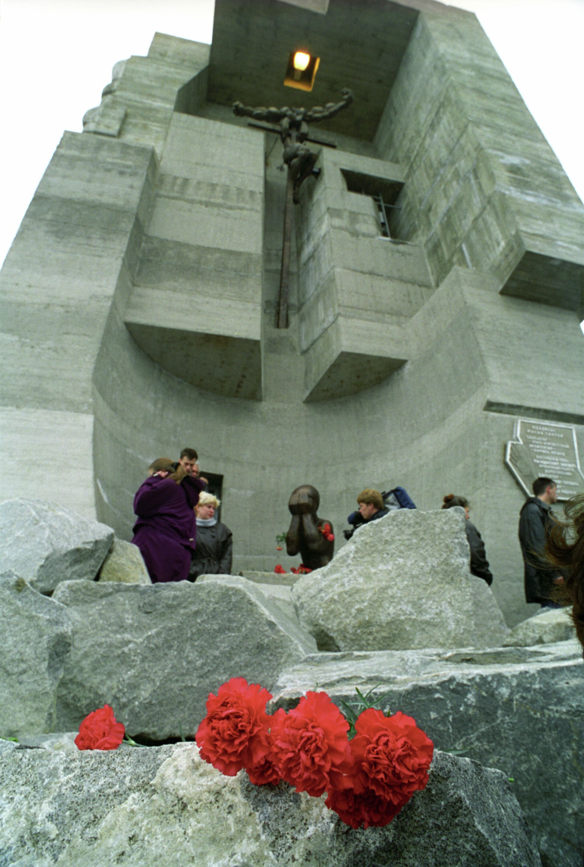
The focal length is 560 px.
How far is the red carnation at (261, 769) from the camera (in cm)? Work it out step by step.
Endpoints: (259, 762), (274, 785)
Real size ≈ 6.7 cm
Size in pixels = √((274 − 259)² + (785 − 762)²) = 27 px
Depth = focal length × real size ÷ size in pixels = 560 × 6.7 ÷ 27 = 139.0 cm
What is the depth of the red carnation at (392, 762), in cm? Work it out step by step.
Endpoints: (397, 711), (396, 804)
Real size ≈ 20.0 cm
Size in pixels = √((397 − 396)² + (804 − 711)²) = 93 px
Depth = focal length × real size ÷ size in pixels = 560 × 20.0 ÷ 93 = 120.4 cm
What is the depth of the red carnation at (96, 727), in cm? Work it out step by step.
Endpoints: (79, 728), (124, 728)
Real size ≈ 14.9 cm
Size in pixels = 124 − 79 = 45 px
Depth = focal length × real size ÷ size in pixels = 560 × 14.9 ÷ 45 = 185.4 cm
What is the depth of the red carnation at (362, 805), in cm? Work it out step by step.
Endpoints: (325, 803), (408, 801)
Real size ≈ 18.2 cm
Size in pixels = √((408 − 325)² + (803 − 801)²) = 83 px
Depth = focal length × real size ÷ size in pixels = 560 × 18.2 ÷ 83 = 122.8 cm
